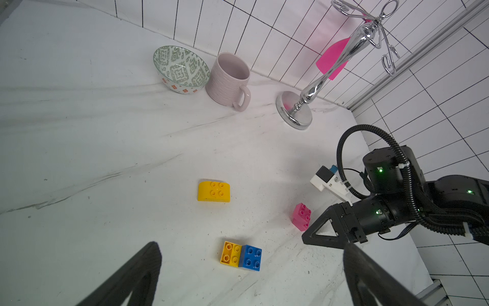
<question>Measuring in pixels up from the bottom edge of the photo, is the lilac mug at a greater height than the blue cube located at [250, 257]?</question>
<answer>Yes</answer>
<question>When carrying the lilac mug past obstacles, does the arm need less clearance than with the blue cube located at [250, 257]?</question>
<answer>No</answer>
